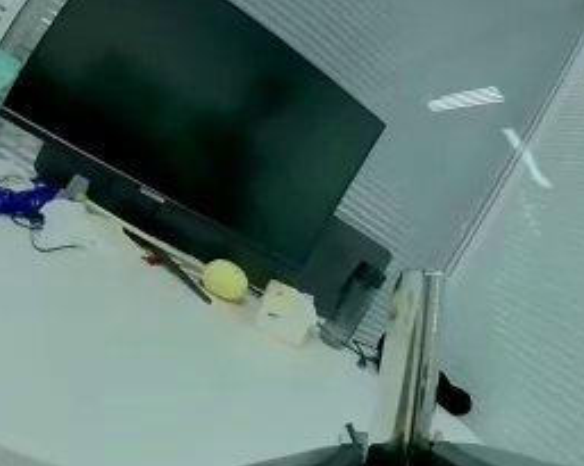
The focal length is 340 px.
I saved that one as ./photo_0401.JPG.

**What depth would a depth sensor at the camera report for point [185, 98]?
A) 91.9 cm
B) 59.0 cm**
B

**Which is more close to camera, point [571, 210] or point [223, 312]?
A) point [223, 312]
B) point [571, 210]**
A

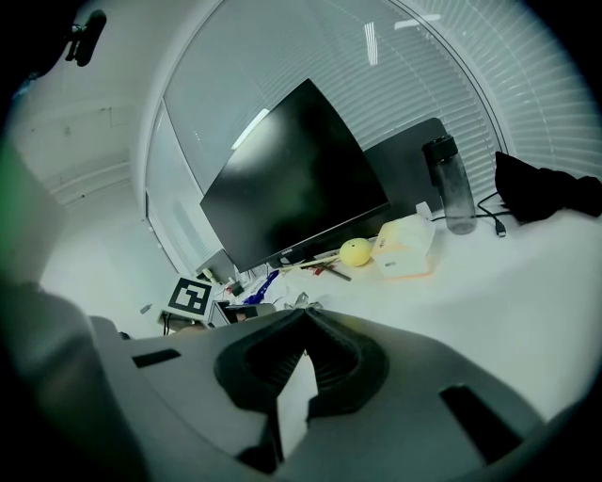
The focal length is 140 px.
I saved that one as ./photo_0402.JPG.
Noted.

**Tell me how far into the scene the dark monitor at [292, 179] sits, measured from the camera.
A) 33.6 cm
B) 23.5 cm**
A

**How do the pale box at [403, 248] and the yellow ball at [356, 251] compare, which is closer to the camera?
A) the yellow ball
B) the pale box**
B

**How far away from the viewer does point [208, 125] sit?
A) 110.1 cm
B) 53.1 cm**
B

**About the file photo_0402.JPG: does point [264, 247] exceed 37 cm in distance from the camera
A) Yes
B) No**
A

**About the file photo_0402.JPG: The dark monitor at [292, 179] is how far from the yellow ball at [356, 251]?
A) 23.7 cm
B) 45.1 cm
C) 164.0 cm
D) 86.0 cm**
A

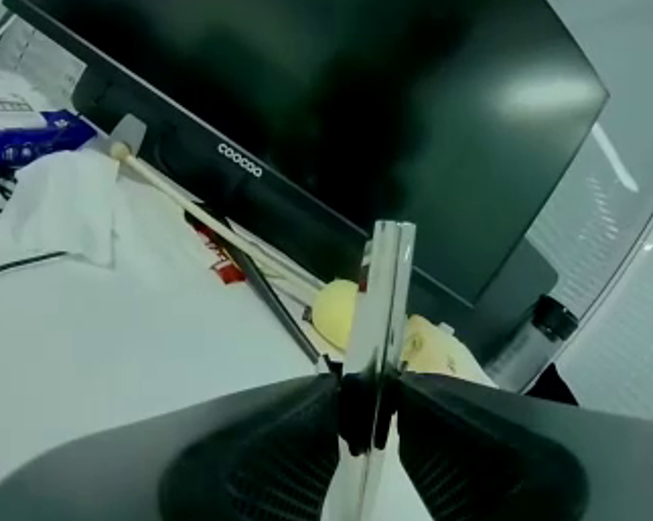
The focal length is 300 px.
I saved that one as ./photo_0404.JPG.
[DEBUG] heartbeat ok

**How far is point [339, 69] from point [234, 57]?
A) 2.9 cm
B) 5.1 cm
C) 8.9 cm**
C

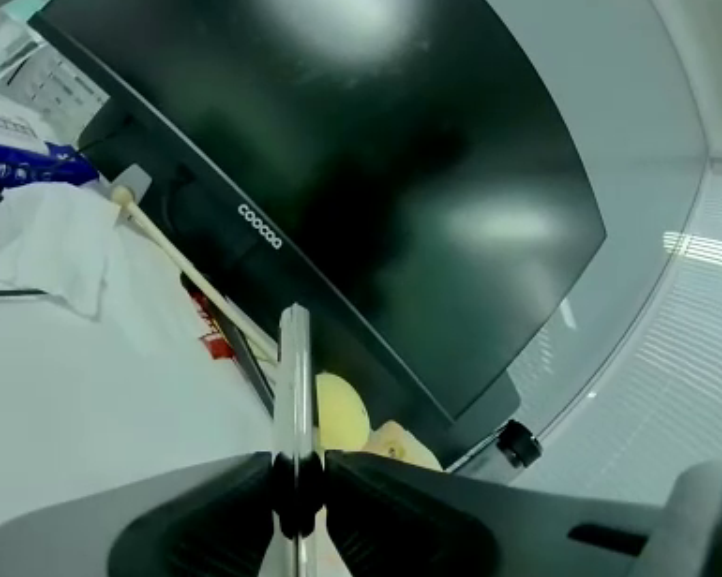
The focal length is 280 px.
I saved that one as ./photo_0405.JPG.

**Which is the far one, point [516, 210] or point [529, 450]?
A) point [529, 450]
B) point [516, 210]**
A

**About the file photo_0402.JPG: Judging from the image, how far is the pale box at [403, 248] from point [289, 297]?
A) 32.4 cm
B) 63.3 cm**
A

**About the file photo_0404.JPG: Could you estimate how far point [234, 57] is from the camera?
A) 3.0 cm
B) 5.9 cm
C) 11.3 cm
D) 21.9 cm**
D

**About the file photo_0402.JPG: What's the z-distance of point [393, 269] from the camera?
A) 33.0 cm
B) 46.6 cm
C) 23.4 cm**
C

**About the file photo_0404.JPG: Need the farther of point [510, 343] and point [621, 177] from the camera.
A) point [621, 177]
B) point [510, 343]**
A

